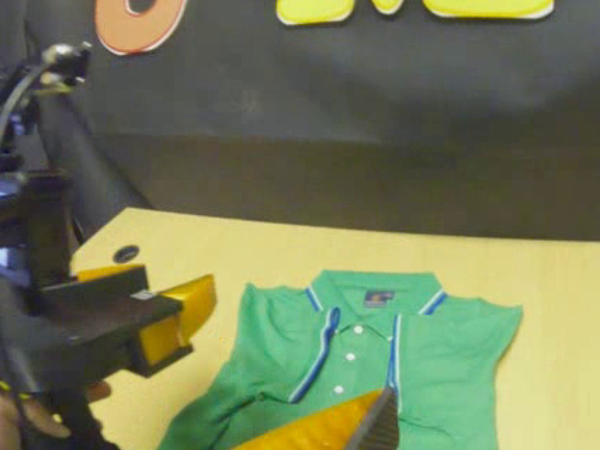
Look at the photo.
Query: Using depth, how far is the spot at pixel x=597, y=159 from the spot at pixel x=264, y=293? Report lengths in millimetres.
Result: 470 mm
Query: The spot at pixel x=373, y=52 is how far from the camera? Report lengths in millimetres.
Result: 500 mm
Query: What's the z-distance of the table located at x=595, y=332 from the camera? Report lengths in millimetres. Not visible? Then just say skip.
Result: 403 mm
